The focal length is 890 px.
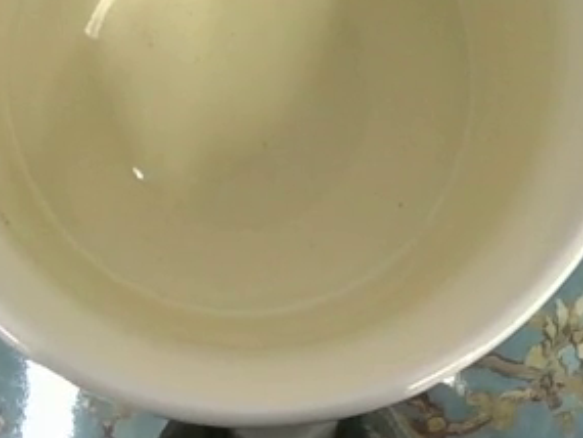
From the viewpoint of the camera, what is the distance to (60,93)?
0.426 ft

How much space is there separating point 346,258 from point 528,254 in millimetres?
34

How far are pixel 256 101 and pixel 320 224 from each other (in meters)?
0.021

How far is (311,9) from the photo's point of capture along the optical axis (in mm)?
137

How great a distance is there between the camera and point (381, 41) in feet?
0.447

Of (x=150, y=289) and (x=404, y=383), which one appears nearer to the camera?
(x=404, y=383)

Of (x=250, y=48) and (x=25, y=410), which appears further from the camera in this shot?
(x=25, y=410)

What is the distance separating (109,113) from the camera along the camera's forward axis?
0.135m

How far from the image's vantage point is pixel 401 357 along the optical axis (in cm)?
10.2

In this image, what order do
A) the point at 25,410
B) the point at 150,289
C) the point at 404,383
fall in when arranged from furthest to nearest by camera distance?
the point at 25,410 → the point at 150,289 → the point at 404,383

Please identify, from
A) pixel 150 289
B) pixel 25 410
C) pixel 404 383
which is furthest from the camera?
pixel 25 410

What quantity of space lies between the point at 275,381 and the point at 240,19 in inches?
2.37

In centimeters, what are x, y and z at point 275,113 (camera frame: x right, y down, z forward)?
(-0.3, -1.6, 13.8)

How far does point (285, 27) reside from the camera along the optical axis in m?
0.137

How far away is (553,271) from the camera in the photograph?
10.1 centimetres

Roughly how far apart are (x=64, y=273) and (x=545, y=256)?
0.059 meters

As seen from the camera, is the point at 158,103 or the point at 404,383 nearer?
the point at 404,383

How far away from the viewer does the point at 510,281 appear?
0.103 m

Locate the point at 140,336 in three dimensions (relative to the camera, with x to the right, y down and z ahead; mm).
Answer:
(-18, 14, 104)

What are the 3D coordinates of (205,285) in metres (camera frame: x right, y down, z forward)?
(-0.013, 0.010, 0.130)

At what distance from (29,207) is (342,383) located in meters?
0.049

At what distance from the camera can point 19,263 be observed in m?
0.103
